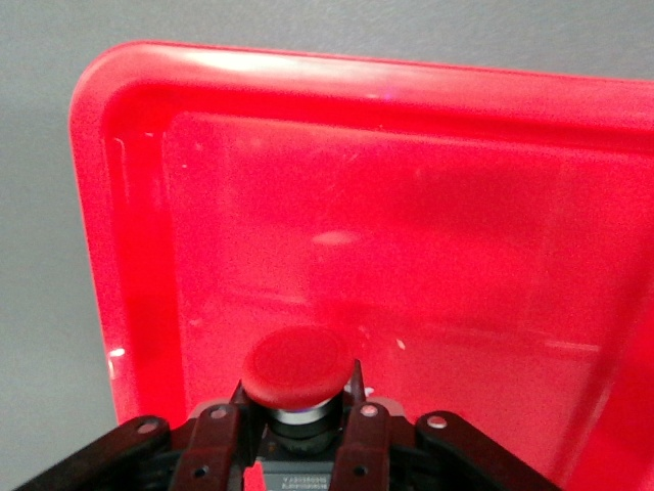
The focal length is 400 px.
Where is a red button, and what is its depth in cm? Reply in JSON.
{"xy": [298, 367], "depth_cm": 13.0}
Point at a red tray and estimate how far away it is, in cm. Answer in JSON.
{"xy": [451, 215], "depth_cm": 16.7}
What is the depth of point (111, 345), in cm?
19.2
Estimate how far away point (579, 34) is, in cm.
13.7
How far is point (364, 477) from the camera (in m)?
0.08
